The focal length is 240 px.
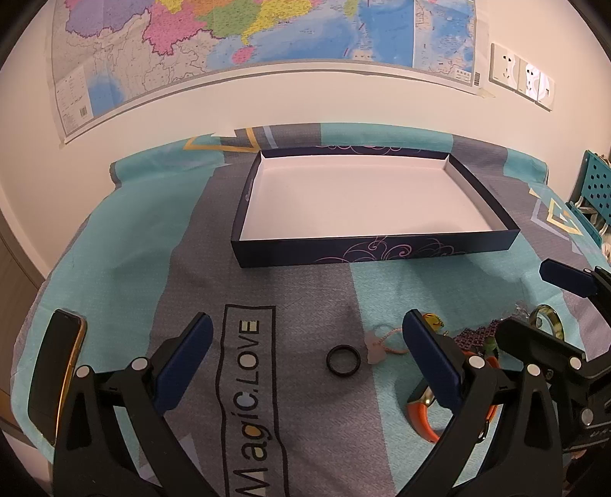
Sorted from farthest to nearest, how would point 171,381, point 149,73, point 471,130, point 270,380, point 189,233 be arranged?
point 471,130, point 149,73, point 189,233, point 270,380, point 171,381

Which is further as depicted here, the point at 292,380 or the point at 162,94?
the point at 162,94

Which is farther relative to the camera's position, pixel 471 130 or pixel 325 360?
pixel 471 130

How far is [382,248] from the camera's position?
7.54 inches

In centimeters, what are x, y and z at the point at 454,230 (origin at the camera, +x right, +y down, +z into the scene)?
(16.5, -1.9, 22.3)

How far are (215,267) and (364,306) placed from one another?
0.131m

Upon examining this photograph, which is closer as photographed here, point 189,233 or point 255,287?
point 255,287

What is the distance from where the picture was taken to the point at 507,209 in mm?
251

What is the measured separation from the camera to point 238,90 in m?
0.311

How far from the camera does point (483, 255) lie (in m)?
0.198

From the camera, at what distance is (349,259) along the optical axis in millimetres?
199

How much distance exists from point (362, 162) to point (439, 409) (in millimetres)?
311

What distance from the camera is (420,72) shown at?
0.926 feet

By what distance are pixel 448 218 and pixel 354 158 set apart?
0.512 ft

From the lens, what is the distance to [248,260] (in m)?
0.196

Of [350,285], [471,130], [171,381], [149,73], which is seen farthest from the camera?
[471,130]

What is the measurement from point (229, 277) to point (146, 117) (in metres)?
0.381

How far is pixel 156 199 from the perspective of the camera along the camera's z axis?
294 millimetres

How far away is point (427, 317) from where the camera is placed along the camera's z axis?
152 mm

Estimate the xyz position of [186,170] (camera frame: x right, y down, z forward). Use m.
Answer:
(-0.214, -0.140, 0.368)

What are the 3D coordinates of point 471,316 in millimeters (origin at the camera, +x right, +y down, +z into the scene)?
(136, 56, 154)

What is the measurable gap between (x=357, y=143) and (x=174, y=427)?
16.81 inches

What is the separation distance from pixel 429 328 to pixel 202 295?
6.57 inches
